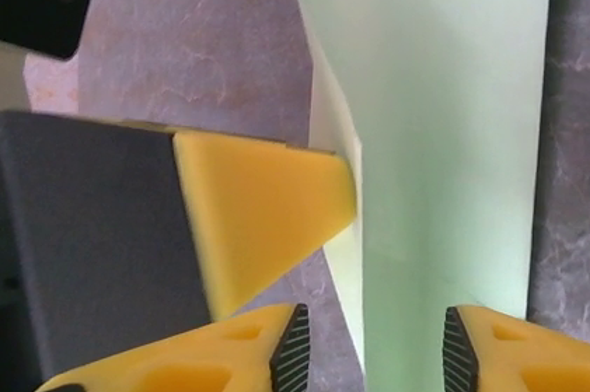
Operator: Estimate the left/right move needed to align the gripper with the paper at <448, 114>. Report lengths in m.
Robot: Probably 0.017 metres right.
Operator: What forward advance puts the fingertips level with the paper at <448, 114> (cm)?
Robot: 5.0 centimetres in the pointing direction.
